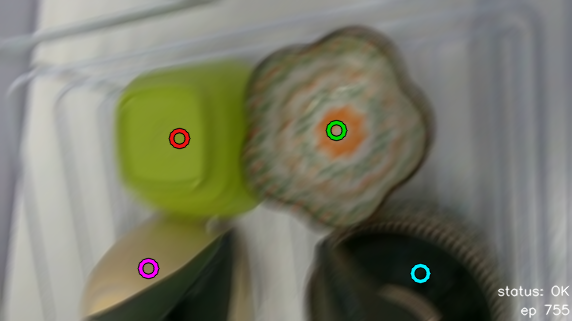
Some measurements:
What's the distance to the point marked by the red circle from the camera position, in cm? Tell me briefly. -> Roughly 24.7 cm from the viewpoint.
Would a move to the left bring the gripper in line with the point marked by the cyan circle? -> nope
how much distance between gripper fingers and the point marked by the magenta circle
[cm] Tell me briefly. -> Estimated at 13.9 cm.
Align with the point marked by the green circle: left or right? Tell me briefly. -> The point marked by the green circle? right.
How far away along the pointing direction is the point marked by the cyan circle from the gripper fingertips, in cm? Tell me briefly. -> About 2.4 cm along the axis.
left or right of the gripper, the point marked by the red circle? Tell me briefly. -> Confirmed: left.
